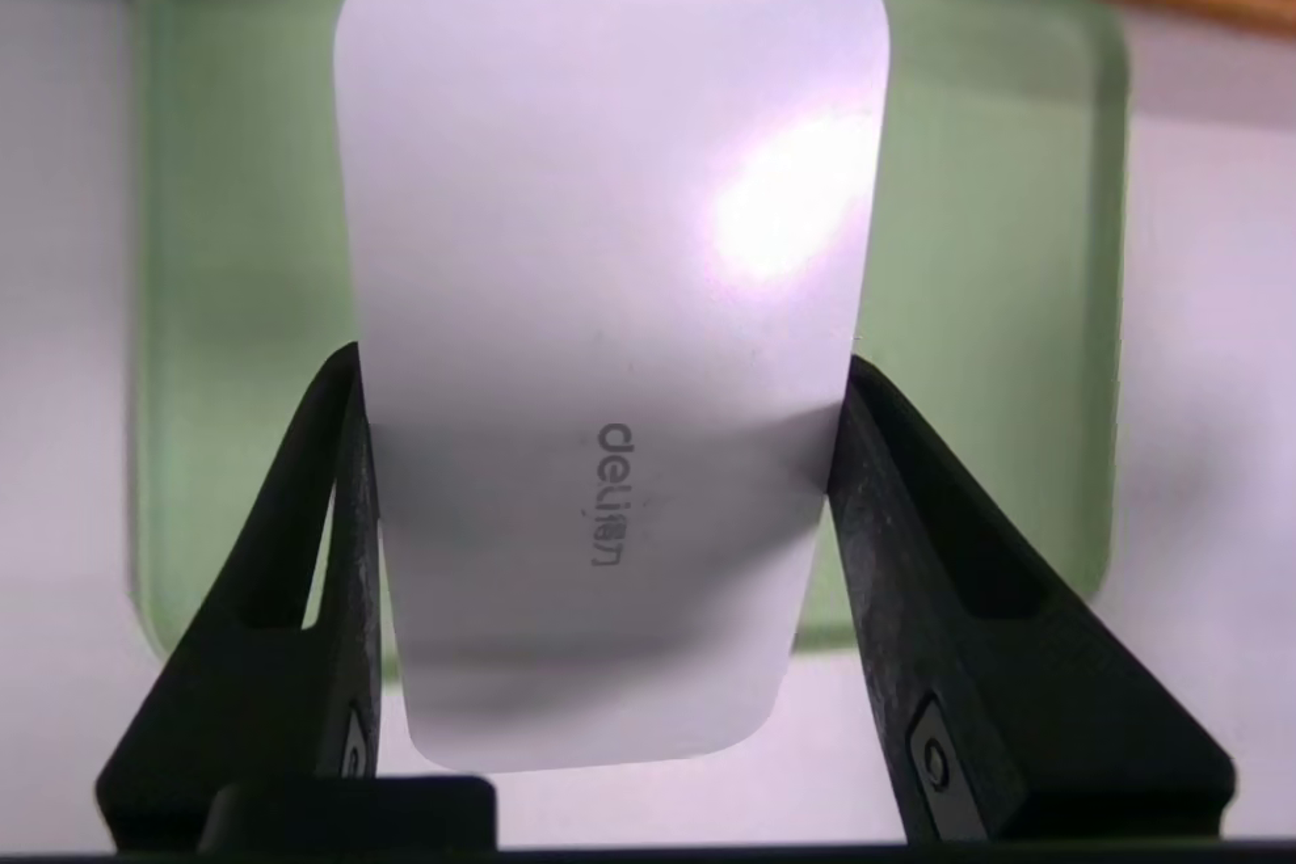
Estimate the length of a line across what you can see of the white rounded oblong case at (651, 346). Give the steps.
Actual span: about 6.9 cm
Endpoints: (360, 346), (853, 346)
Span in pixels = 853 - 360 = 493 px
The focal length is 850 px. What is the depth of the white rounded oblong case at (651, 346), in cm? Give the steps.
Depth = focal length * actual span / span in pixels = 850 * 6.9 / 493 = 11.9 cm
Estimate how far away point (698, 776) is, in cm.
32.9
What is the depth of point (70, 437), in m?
0.272
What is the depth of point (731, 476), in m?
0.128
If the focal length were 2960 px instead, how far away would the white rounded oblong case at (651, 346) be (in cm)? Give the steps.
Depth = focal length * actual span / span in pixels = 2960 * 6.9 / 493 = 41.4 cm
